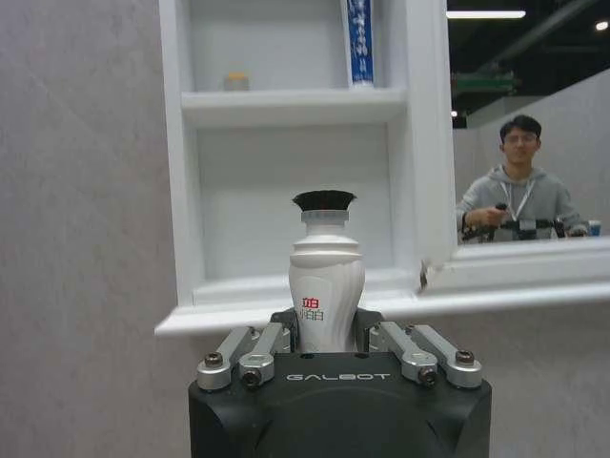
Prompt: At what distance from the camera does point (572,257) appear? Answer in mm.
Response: The depth is 456 mm.

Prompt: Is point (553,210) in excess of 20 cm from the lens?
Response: Yes.

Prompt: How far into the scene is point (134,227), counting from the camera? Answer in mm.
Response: 514 mm, roughly.

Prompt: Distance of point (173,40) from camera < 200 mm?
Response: No.

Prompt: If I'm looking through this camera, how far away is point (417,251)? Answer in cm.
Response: Maybe 43.4 cm.

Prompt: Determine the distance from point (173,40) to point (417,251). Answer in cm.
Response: That's roughly 36.0 cm.

